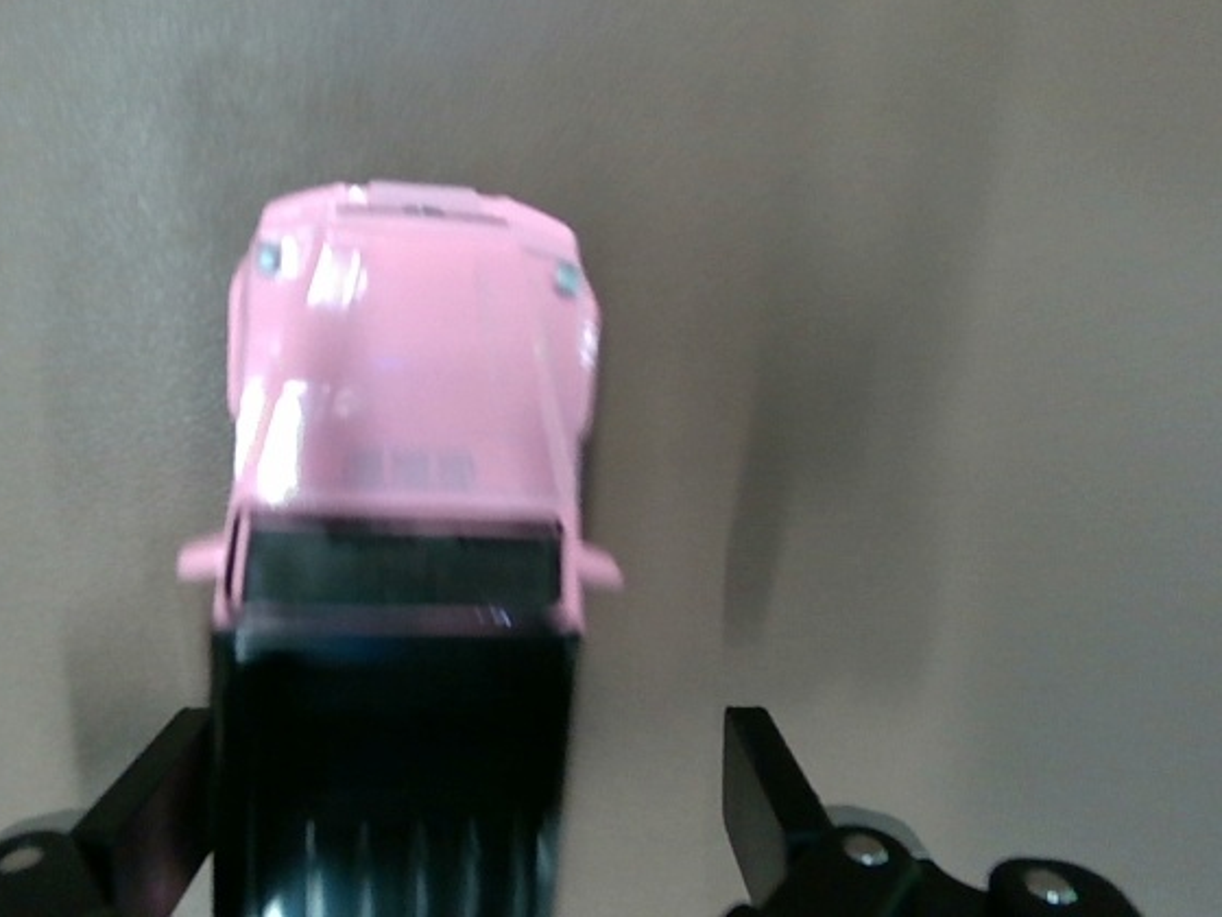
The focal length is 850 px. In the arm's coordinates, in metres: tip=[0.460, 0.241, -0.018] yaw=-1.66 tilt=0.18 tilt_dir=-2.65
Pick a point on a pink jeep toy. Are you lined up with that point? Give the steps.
Pink jeep toy: pixel (415, 326)
Going straight down, the gripper lands at: (477, 722)
Offset right in the image ≈ -0.006 m
Offset up in the image ≈ 0.081 m
Image right, in the arm's axes = (cos(yaw), sin(yaw)) = (cos(-1.66), sin(-1.66)) = (-0.089, -0.996)
Image up, in the arm's axes = (-sin(yaw), cos(yaw)) = (0.996, -0.089)
Move = offset right · image right + offset up · image up = -0.006 · (-0.089, -0.996) + 0.081 · (0.996, -0.089) = (0.081, -0.001) m
New position = tip + move = (0.460, 0.241) + (0.081, -0.001) = (0.541, 0.240) m
Length of the move = √(0.081² + (-0.001)²) = 0.081 m
Lined up (within 0.02 m)? 0.081 ≥ 0.02, so no
